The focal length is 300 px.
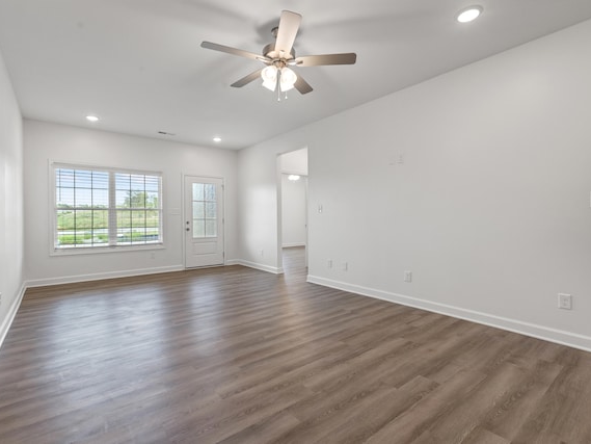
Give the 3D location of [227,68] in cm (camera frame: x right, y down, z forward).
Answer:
(-74, -169, 329)

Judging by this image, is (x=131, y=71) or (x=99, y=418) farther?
(x=131, y=71)

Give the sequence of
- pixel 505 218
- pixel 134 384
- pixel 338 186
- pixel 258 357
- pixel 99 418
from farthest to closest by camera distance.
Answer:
pixel 338 186
pixel 505 218
pixel 258 357
pixel 134 384
pixel 99 418

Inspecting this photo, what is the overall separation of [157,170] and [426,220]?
5.23 m

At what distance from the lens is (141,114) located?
4713 mm

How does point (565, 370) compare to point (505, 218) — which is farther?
point (505, 218)

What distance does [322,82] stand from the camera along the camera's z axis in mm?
3651

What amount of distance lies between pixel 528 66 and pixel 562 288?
210 centimetres

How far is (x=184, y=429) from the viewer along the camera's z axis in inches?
63.6

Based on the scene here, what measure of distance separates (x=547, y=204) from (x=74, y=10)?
4.39m

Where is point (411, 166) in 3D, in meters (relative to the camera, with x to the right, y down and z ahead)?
(1.47, -0.70, 3.87)

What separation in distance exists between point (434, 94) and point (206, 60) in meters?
2.63

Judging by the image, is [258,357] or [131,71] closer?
[258,357]

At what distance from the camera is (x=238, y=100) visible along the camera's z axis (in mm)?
4194

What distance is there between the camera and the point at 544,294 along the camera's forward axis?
2.88 m

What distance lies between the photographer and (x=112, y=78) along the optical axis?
3.47m

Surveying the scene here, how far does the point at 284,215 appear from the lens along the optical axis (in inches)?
427

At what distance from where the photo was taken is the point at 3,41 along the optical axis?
2703 mm

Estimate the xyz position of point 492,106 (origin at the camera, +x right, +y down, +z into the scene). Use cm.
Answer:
(202, -118, 315)

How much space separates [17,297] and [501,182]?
598 cm

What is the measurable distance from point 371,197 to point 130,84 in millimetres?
3449

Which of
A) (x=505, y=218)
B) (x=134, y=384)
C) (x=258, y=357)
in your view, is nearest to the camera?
(x=134, y=384)

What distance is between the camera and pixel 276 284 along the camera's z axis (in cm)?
518
